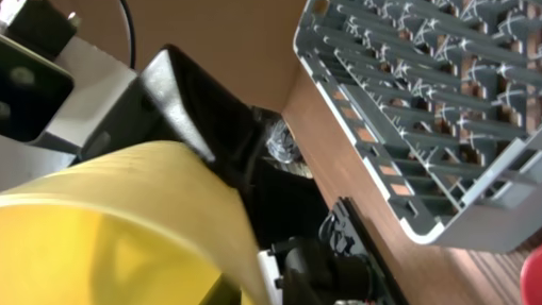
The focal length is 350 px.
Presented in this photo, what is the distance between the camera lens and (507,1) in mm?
367

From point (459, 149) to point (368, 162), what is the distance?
0.102 meters

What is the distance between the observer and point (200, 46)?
0.750m

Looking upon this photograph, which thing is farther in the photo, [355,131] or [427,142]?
[355,131]

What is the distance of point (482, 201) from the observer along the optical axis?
0.292 meters

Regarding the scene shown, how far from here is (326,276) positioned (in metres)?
0.441

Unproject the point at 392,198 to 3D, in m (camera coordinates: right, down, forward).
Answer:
(0.131, 0.050, 0.377)

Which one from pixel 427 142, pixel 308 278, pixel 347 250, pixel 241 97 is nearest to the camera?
pixel 427 142

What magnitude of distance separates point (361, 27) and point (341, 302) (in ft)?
1.330

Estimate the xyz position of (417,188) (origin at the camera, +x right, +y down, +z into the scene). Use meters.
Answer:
(0.168, 0.042, 0.398)

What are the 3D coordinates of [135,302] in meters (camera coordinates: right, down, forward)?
(-0.048, 0.054, 0.121)

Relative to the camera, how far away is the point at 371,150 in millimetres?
444

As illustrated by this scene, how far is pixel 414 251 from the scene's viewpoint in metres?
0.459

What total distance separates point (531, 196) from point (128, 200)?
331mm

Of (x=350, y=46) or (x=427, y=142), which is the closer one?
(x=427, y=142)

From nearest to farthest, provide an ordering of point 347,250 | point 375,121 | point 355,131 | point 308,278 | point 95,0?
1. point 308,278
2. point 355,131
3. point 375,121
4. point 347,250
5. point 95,0

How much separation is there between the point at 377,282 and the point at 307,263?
0.116 m

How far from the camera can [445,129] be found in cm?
42.4

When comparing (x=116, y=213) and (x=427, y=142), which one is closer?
(x=116, y=213)

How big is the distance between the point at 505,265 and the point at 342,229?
0.832 feet

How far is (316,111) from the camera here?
76.0cm

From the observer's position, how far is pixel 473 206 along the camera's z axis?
290 mm

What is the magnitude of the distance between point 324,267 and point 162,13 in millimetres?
571
